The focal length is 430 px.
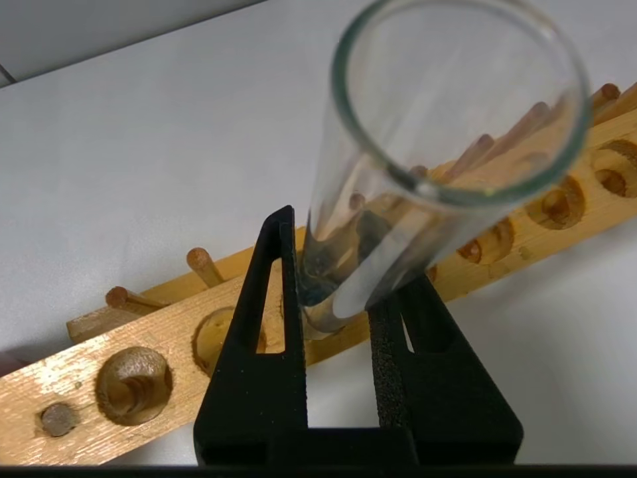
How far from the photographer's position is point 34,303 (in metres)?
0.208

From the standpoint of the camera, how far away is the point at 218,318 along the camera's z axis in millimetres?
133

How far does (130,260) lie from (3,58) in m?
0.142

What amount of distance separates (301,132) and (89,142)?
4.80 inches

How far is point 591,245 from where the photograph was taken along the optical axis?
247mm

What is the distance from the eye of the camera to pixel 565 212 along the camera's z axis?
16.2 centimetres

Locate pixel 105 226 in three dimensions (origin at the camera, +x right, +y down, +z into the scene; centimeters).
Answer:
(-11.5, -0.7, 22.3)

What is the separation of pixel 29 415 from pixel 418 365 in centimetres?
11.1

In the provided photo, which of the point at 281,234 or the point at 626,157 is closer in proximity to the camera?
the point at 281,234

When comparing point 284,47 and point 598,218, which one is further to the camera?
point 284,47

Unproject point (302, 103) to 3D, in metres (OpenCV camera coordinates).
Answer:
(-0.010, -0.081, 0.255)

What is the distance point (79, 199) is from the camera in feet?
0.743

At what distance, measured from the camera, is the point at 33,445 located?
11.5 centimetres

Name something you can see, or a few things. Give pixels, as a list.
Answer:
- tube (376, 226)

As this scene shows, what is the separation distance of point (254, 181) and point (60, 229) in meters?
0.108

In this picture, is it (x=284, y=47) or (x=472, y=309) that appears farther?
(x=284, y=47)

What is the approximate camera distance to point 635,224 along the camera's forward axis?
0.253 metres

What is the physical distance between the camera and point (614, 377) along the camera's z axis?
0.226 m
